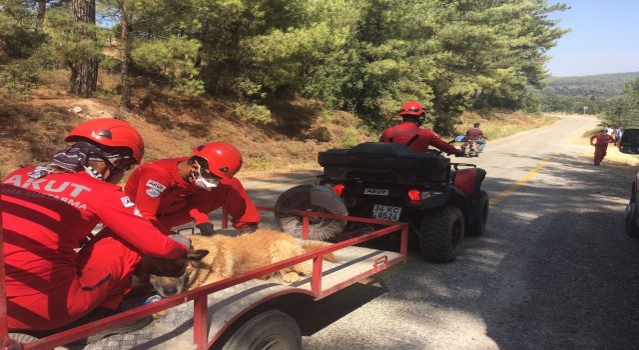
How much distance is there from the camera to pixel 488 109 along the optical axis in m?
63.8

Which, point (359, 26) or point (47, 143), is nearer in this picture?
point (47, 143)

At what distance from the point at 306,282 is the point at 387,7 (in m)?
26.4

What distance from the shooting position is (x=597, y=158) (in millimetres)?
22172

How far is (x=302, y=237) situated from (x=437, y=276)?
1.65 metres

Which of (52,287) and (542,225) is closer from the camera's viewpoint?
(52,287)

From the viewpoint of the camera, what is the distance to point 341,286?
11.6ft

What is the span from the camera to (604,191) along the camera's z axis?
1344 cm

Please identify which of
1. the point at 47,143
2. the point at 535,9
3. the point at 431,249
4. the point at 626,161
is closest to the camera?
the point at 431,249

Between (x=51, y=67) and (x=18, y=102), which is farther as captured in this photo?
(x=51, y=67)

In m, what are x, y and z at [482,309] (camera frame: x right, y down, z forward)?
(1.60, 1.31, 4.50)

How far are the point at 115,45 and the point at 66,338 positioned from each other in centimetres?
1586

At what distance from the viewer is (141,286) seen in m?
2.91

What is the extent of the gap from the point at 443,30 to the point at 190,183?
110ft

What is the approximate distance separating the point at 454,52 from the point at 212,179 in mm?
37907

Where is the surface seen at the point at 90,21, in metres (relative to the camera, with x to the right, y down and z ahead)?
(-7.47, -5.00, 15.02)

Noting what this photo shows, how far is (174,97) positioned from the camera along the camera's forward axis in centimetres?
1997

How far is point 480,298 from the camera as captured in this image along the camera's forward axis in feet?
15.7

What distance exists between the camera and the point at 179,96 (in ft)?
66.3

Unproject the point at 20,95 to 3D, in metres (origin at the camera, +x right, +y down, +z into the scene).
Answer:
(-9.15, -2.43, 14.09)

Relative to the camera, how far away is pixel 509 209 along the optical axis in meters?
9.66

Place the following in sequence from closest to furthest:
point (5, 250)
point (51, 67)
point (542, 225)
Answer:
point (5, 250)
point (542, 225)
point (51, 67)

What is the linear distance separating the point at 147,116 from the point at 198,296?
16.5 m
